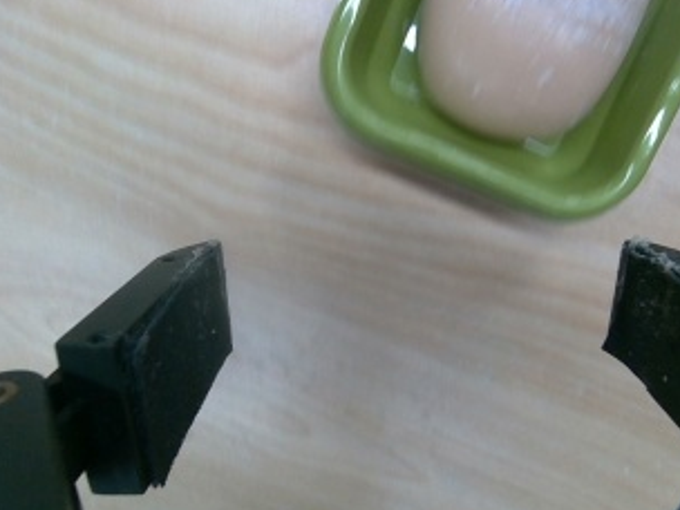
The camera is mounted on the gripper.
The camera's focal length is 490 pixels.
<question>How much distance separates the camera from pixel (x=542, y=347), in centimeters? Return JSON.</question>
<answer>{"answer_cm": 17.3}</answer>
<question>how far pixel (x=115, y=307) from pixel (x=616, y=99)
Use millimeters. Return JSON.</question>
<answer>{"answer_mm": 147}</answer>
